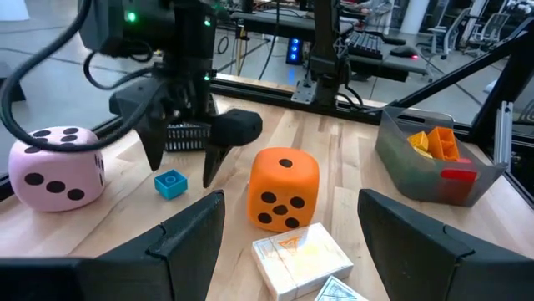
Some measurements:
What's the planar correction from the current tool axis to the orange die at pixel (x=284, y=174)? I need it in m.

0.007 m to the right and 0.072 m down

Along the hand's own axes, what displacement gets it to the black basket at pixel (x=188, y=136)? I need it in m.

0.146 m to the left, 0.072 m down and 0.333 m forward

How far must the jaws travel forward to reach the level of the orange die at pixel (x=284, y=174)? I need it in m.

0.183 m

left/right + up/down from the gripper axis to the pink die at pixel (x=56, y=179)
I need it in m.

0.251 m to the left and 0.075 m down

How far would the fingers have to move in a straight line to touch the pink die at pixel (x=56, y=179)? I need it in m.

0.316 m

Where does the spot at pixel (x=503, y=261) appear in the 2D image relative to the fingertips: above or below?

below

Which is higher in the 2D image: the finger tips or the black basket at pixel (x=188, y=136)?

the black basket at pixel (x=188, y=136)

